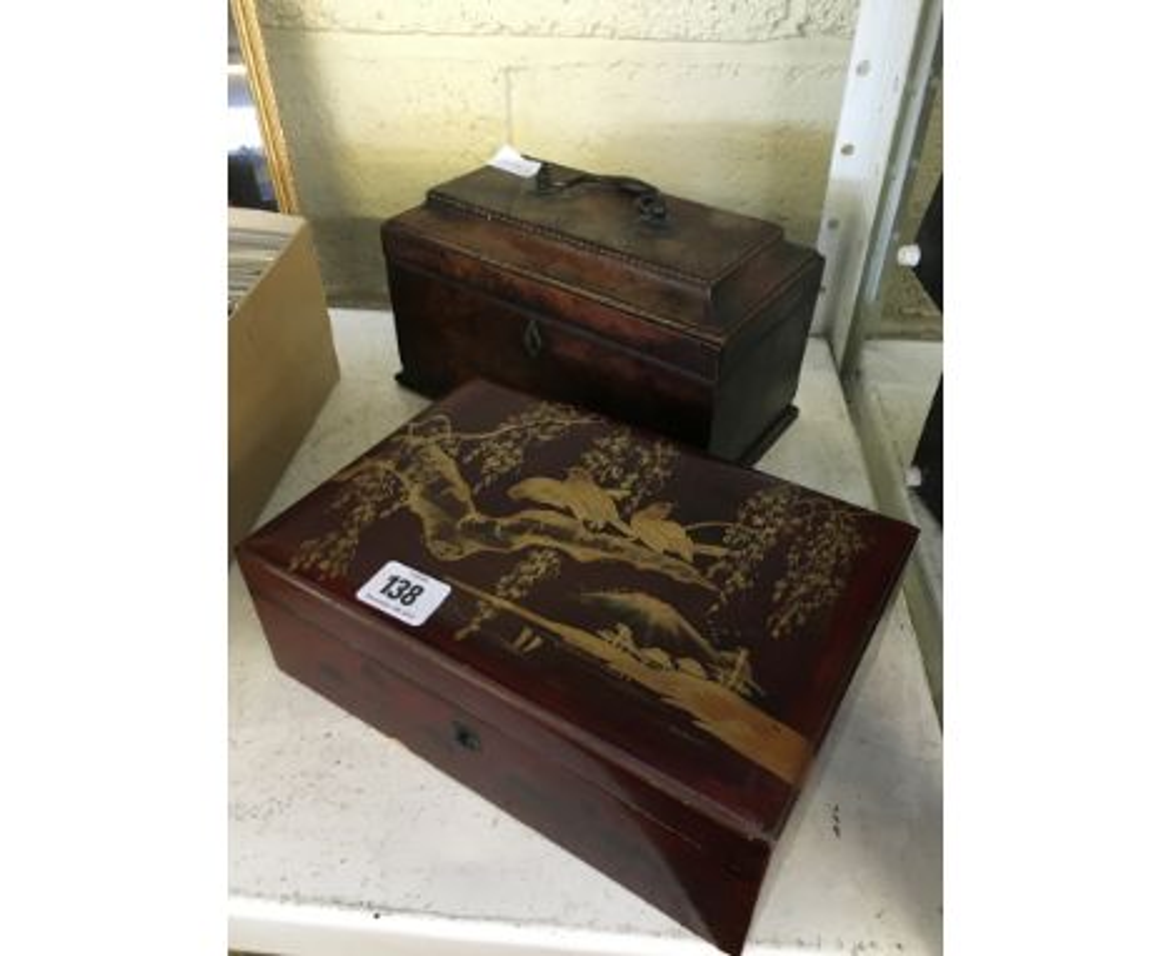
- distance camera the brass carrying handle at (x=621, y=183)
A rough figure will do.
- 75 centimeters.
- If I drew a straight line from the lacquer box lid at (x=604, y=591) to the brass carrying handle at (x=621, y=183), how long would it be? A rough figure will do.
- 31 centimeters.
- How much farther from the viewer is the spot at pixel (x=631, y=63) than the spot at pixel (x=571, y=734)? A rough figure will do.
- 31 centimeters.
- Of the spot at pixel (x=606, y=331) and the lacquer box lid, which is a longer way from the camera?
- The spot at pixel (x=606, y=331).
